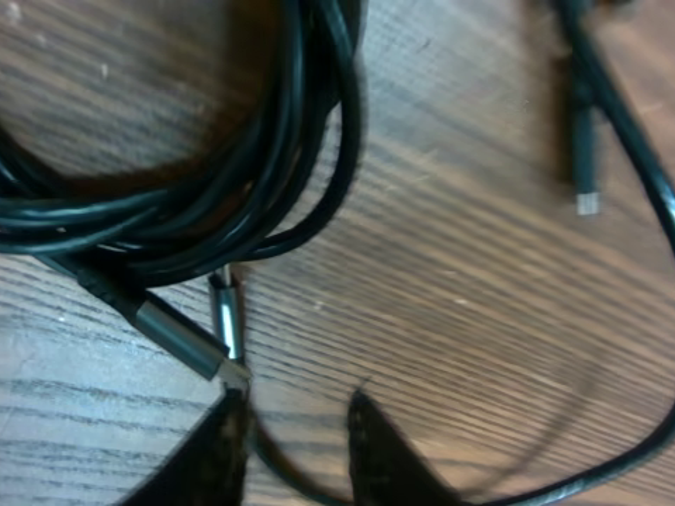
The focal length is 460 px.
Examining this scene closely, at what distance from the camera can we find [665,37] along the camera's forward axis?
123 mm

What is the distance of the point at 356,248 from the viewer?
4.95 inches

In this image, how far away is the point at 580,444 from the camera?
0.555 ft

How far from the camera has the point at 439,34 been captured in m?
0.111

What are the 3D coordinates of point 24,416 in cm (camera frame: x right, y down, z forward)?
(-8.9, 4.7, 12.3)

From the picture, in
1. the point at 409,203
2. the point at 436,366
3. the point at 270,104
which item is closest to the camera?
the point at 270,104

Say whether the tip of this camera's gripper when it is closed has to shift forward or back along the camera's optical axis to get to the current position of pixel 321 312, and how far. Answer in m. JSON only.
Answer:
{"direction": "forward", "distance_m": 0.036}

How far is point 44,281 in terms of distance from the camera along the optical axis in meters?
0.111

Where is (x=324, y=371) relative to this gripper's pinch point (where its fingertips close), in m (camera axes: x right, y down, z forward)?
(0.004, 0.002, 0.042)

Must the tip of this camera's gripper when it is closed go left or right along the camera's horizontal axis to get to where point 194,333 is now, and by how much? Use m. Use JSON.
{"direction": "left", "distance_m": 0.027}

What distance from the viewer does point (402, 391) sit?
0.146 metres

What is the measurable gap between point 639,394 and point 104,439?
0.178 meters

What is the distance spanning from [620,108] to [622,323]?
7.0 centimetres

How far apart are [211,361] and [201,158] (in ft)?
0.165

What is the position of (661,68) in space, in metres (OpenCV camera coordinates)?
(0.085, -0.049, 0.126)

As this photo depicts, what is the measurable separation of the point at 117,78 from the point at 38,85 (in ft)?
0.057

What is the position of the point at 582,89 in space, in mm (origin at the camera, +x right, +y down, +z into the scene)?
(63, -42, 122)

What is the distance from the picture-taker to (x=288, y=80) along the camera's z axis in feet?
0.318

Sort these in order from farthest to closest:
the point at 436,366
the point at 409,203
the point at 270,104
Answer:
the point at 436,366 > the point at 409,203 > the point at 270,104

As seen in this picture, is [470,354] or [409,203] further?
[470,354]

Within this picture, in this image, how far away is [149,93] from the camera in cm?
10.2

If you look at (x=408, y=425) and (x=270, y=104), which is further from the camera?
(x=408, y=425)

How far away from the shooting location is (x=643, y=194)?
13.8cm

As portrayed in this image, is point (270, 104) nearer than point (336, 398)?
Yes

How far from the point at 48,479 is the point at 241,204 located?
107mm

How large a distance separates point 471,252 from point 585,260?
3.7 centimetres

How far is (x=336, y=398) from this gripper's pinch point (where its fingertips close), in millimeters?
48
